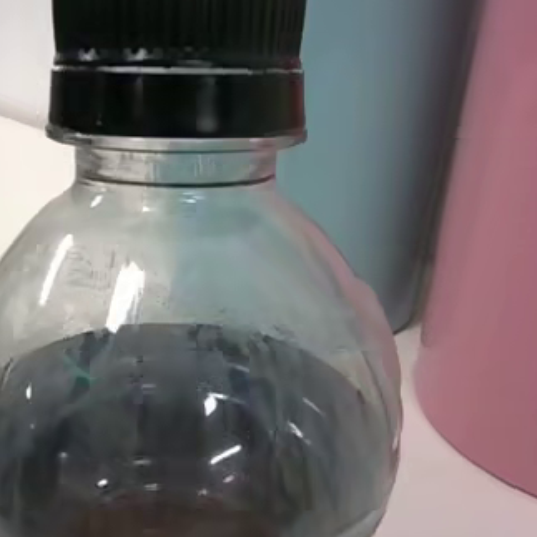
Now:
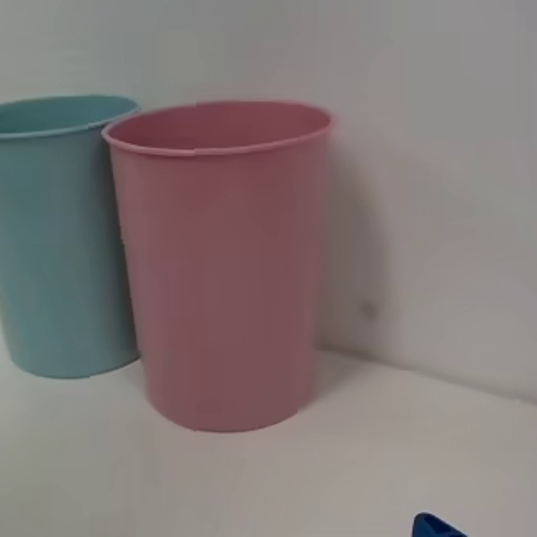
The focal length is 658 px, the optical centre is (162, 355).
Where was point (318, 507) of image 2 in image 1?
out of view
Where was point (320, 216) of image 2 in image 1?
out of view
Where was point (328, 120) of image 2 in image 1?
out of view
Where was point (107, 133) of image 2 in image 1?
out of view
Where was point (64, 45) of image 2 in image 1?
out of view
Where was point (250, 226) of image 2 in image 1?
out of view
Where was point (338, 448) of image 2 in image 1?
out of view
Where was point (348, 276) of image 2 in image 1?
out of view
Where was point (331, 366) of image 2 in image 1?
out of view
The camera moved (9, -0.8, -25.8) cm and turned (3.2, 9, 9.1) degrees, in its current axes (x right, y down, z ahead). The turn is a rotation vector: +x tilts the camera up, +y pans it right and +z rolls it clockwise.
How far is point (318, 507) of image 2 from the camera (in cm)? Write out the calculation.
In image 1: out of view, so can't triangulate
Depth ≈ 43.4 cm
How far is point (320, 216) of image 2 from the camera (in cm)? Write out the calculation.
In image 1: out of view, so can't triangulate
Depth ≈ 45.7 cm
